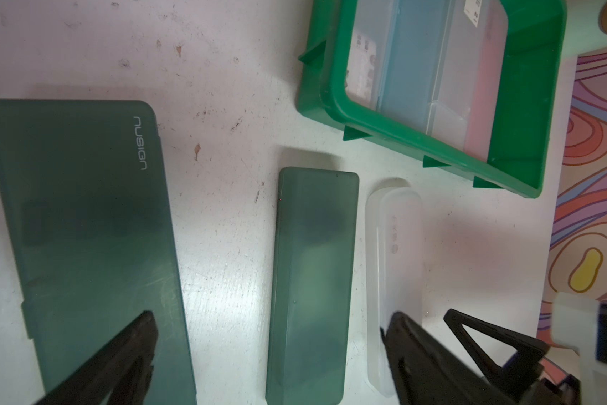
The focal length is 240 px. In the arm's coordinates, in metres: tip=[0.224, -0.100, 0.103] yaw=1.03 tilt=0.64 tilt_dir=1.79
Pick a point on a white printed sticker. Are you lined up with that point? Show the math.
White printed sticker: at (474, 13)
Spot straight below the gripper: (210, 258)
Error right in the image ≈ 0.293 m
Error up in the image ≈ 0.229 m
Image right, in the arm's axes = (cos(yaw), sin(yaw)) = (cos(1.03), sin(1.03)) = (0.515, 0.857)
Image up, in the arm's axes = (-sin(yaw), cos(yaw)) = (-0.857, 0.515)
Move = error right * image right + error up * image up = 0.293 * (0.515, 0.857) + 0.229 * (-0.857, 0.515) = (-0.045, 0.369) m
New position = tip + move = (0.224, -0.100) + (-0.045, 0.369) = (0.179, 0.269) m
Distance to move = sqrt((-0.045)^2 + 0.369^2) = 0.372 m
Lined up (within 0.02 m)? 0.372 >= 0.02, so no
